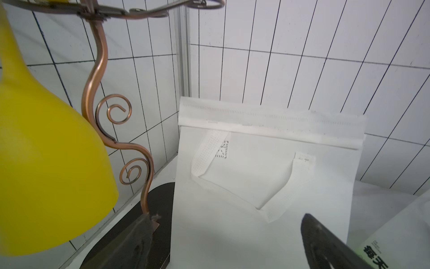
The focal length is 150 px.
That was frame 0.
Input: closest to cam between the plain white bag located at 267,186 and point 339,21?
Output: plain white bag located at 267,186
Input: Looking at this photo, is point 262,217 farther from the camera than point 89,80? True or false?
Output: true
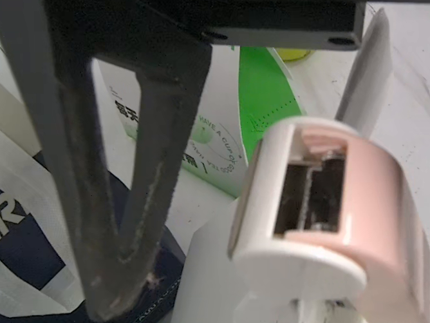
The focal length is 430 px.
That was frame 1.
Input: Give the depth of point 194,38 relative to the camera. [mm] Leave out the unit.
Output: 134
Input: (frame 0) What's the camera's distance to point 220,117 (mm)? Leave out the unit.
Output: 194
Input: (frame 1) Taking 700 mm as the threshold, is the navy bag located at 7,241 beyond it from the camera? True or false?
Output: false
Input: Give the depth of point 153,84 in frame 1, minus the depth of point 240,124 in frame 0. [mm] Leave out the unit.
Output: -57
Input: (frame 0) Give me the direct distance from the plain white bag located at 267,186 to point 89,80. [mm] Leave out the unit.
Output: 221
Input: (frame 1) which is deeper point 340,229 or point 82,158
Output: point 82,158
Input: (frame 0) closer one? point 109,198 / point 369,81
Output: point 109,198
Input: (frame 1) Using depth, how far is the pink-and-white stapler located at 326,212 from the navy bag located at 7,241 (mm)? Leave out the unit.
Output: 268
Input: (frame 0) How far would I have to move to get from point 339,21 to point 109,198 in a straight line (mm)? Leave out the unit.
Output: 497
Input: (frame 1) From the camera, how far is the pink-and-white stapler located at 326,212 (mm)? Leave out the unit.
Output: 78
